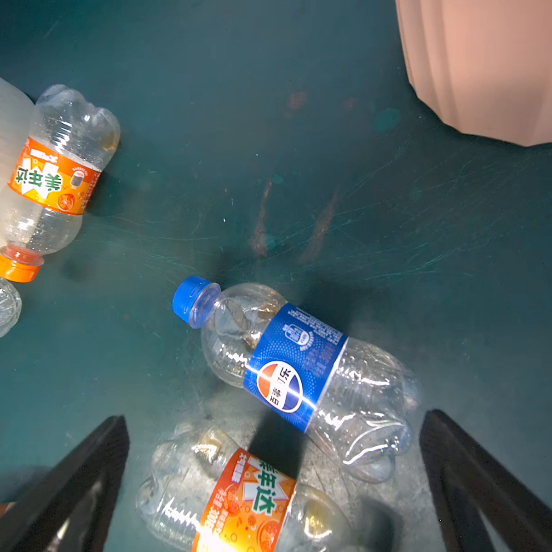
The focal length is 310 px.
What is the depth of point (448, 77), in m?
0.154
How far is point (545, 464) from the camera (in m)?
0.172
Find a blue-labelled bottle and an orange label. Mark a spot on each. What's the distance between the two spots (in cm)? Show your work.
Blue-labelled bottle: at (330, 380), depth ≈ 15.9 cm
Orange label: at (247, 507), depth ≈ 17.0 cm
Offset in the image plane ≈ 8.1 cm
Depth offset = 17.0 - 15.9 = 1.1 cm
Distance = √(offset in the image plane² + depth offset²) = √(8.1² + 1.1²) = 8.2 cm
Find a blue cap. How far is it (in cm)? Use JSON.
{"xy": [186, 296], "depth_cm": 20.7}
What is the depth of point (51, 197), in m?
0.247
